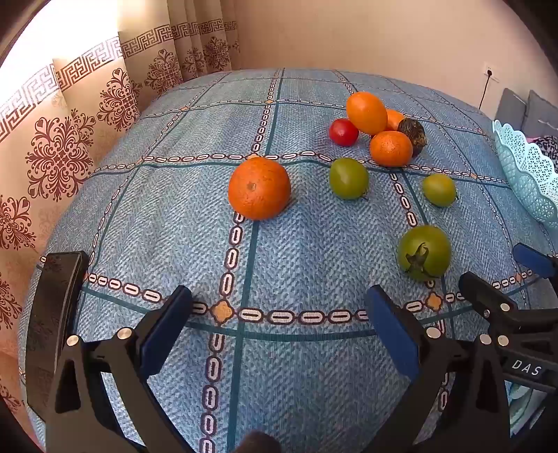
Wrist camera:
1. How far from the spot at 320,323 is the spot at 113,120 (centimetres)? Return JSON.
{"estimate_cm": 45.8}
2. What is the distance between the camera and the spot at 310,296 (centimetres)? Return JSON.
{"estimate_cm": 11.2}
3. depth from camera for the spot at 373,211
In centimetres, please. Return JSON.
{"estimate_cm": 14.6}
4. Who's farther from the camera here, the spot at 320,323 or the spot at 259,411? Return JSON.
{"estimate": "spot at 320,323"}
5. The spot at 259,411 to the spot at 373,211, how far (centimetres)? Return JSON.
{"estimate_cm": 14.6}
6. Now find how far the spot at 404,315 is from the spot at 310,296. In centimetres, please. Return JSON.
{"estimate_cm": 5.2}
